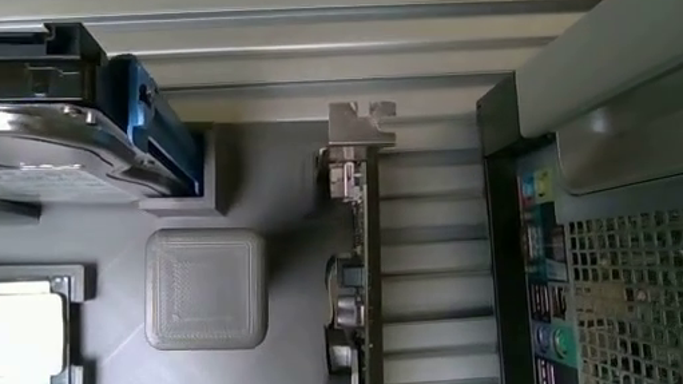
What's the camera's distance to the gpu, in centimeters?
19.0
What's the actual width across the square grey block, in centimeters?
2.9
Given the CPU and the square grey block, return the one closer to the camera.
square grey block
